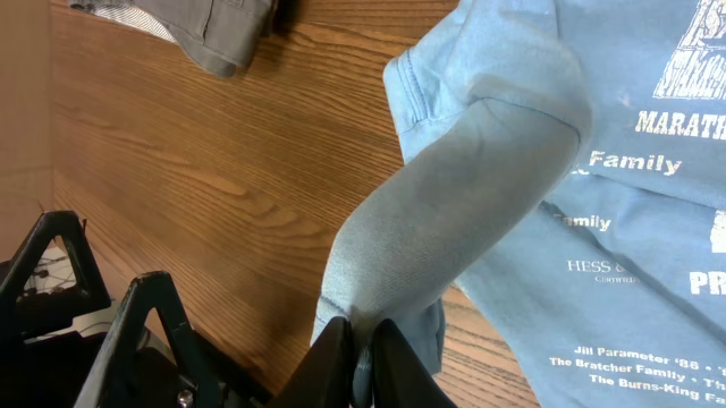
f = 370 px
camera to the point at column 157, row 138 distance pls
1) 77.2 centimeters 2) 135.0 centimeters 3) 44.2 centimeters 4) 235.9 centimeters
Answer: 3
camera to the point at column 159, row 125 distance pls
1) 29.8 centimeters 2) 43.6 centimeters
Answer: 2
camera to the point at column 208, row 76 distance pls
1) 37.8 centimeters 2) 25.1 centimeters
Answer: 1
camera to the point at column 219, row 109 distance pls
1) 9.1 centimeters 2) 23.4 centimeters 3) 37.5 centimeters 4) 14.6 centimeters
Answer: 3
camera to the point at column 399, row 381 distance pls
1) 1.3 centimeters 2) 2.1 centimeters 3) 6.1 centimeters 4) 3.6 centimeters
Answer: 3
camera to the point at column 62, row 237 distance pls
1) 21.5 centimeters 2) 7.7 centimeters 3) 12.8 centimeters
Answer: 1
